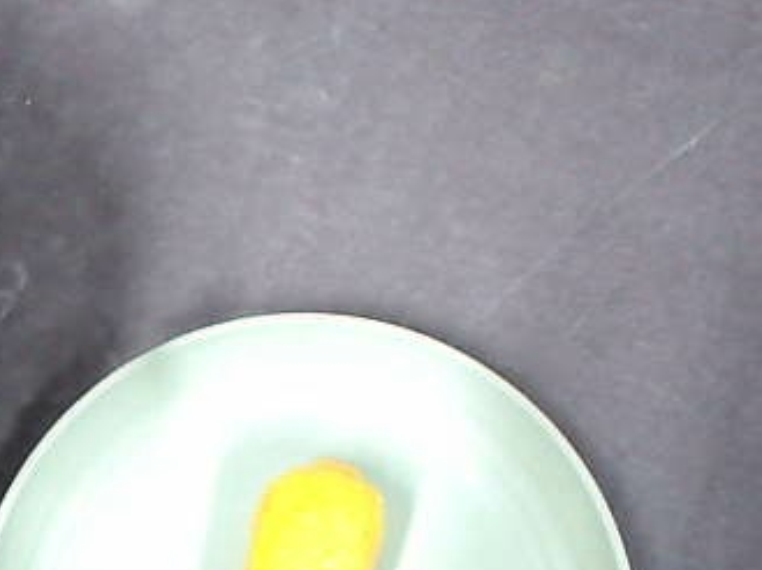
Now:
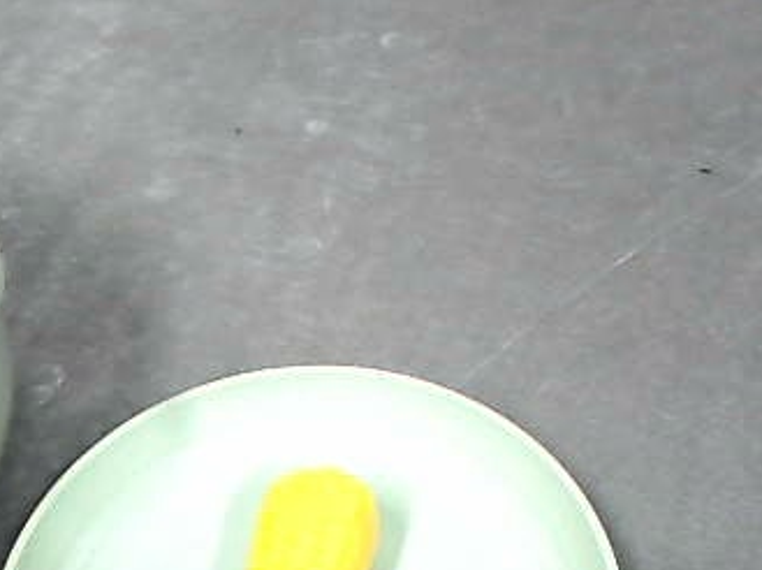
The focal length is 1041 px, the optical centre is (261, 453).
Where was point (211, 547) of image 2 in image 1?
[201, 522]
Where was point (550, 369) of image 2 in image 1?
[584, 303]
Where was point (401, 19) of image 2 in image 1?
out of view
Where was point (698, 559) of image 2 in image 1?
[718, 560]
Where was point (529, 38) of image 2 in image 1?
out of view
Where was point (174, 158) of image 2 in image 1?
out of view
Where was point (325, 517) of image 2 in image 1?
[329, 542]
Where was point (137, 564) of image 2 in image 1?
[122, 539]
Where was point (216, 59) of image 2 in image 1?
out of view
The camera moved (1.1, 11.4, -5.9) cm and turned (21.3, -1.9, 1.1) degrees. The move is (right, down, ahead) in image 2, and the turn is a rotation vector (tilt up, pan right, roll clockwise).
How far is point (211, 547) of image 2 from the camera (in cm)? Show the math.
Match in image 1: (201, 522)
Lens distortion: small
Without the rotation = (201, 522) rotated by (-21.3, 1.9, -1.1) degrees = (237, 941)
Disparity in y = 941 − 547 = 394 px
Pixels from centre = 941 − 453 = 488 px
Depth = (focal length × move down − pixels from centre × move ahead) / disparity = (1041 × 11.4 − 488 × (-5.9)) / 394 = (11867.4 − (-2879.2)) / 394 = 14746.6 / 394 = 37.4 cm
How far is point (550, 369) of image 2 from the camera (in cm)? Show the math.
Match in image 1: (584, 303)
Lens distortion: small
Without the rotation = (584, 303) rotated by (-21.3, 1.9, -1.1) degrees = (629, 689)
Disparity in y = 689 − 369 = 320 px
Pixels from centre = 689 − 453 = 236 px
Depth = (focal length × move down − pixels from centre × move ahead) / disparity = (1041 × 11.4 − 236 × (-5.9)) / 320 = (11867.4 − (-1392.4)) / 320 = 13259.8 / 320 = 41.4 cm
